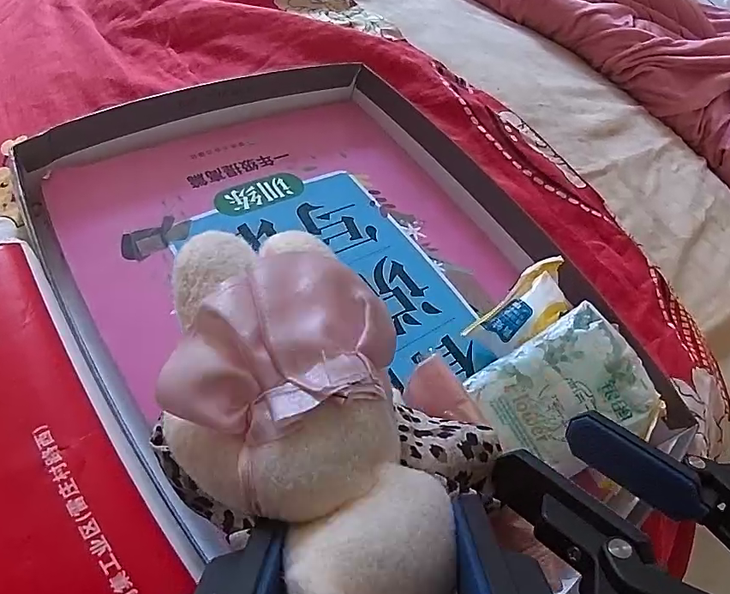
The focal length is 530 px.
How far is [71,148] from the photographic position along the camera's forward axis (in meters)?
0.232

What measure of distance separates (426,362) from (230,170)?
15.7 cm

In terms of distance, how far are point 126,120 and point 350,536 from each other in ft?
0.798

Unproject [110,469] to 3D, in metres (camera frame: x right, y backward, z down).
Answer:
(-0.056, -0.101, 0.036)

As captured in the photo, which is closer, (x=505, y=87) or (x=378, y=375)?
(x=378, y=375)

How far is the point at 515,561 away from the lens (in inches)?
3.38

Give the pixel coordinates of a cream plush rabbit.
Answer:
[296,393]

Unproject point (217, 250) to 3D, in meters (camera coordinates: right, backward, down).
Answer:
(-0.035, -0.123, -0.012)

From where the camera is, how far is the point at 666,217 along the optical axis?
0.409m

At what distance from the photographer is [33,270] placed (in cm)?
12.6

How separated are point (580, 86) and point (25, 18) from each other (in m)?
0.550

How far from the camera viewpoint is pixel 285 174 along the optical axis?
11.12 inches

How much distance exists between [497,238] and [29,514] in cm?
26.7

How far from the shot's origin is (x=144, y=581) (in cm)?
8.8

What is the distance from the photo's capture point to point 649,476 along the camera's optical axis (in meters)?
0.149

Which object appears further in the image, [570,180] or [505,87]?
[505,87]

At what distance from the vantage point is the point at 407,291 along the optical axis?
0.257 m

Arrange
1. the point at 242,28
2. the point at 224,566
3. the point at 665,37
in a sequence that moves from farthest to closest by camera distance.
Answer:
the point at 665,37 → the point at 242,28 → the point at 224,566

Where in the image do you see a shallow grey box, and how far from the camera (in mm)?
[176, 115], 268 mm
